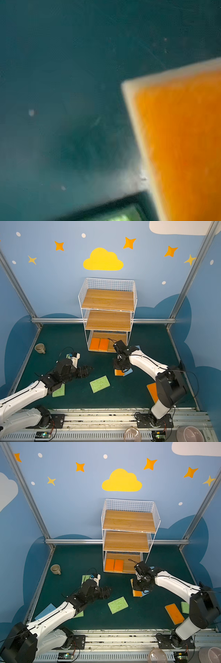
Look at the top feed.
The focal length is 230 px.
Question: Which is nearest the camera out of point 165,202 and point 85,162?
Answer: Point 165,202.

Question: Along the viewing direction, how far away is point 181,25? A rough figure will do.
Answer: 14 cm.

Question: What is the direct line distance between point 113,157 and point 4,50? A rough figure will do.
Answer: 11 cm.

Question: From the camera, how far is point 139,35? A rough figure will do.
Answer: 15 cm.

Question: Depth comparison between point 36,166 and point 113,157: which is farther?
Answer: Point 36,166.

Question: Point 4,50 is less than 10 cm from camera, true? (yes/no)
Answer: No.

